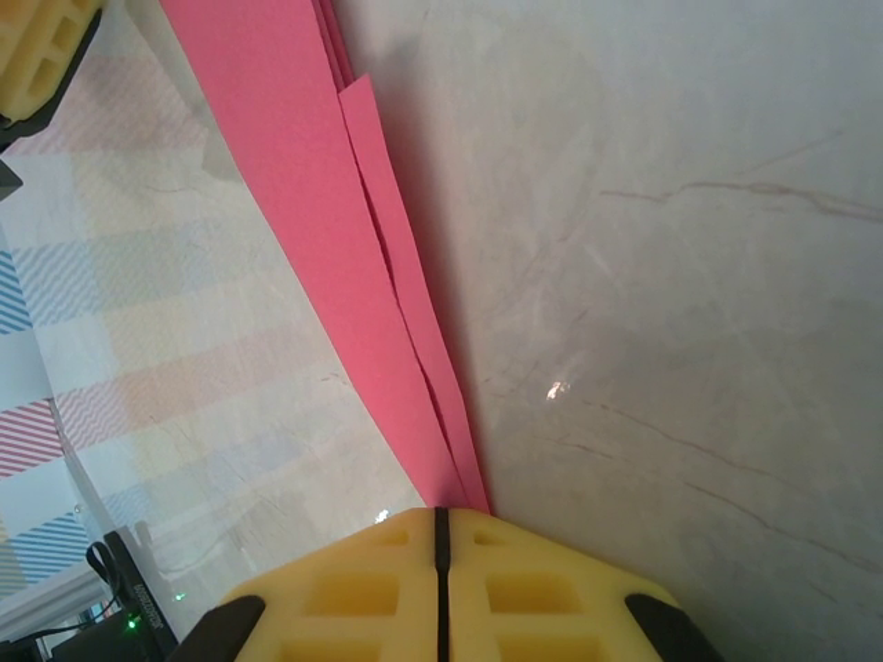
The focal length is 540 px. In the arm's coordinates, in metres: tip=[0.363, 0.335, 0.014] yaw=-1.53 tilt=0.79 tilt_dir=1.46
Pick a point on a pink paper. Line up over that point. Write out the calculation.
Pink paper: at (356, 99)
Going straight down, the gripper lands at: (458, 527)
Gap right in the image ≈ -0.014 m
Gap up in the image ≈ 0.070 m
Image right, in the arm's axes = (cos(yaw), sin(yaw)) = (cos(-1.53), sin(-1.53)) = (0.041, -0.999)
Image up, in the arm's axes = (-sin(yaw), cos(yaw)) = (0.999, 0.041)
Move = gap right × image right + gap up × image up = -0.014 × (0.041, -0.999) + 0.070 × (0.999, 0.041) = (0.069, 0.017) m
Goal = tip + move = (0.363, 0.335) + (0.069, 0.017) = (0.432, 0.352) m
Length of the move = √(0.069² + 0.017²) = 0.071 m
Lined up already (within 0.02 m)? 0.071 ≥ 0.02, so no
